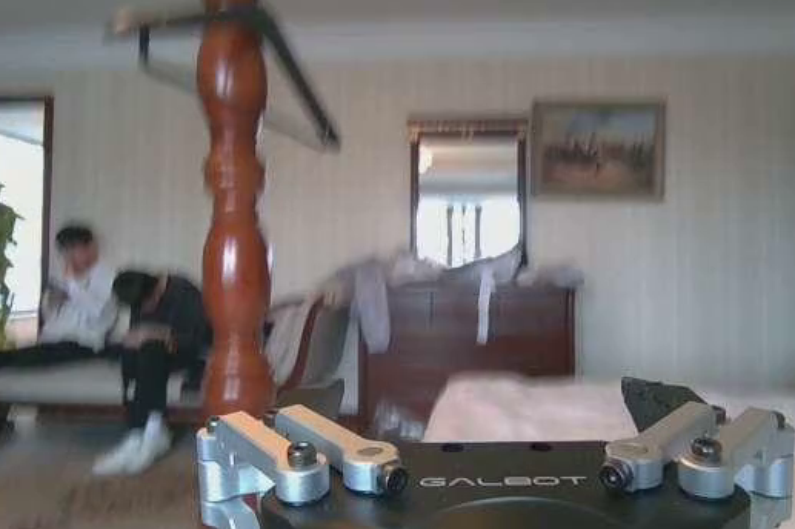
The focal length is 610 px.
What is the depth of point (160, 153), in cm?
389.9
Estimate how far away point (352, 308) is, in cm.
326.3
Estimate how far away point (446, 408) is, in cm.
150.1
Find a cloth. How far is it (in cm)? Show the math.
Position in the image: (85, 319)
Opposite edges: (75, 342), (85, 273)
Size in the image = √((85 − 75)² + (342 − 273)²) = 70 px
Physical size ≈ 41.6 cm
Depth = focal length × physical size / size in the image = 610 × 41.6 / 70 = 362.5 cm
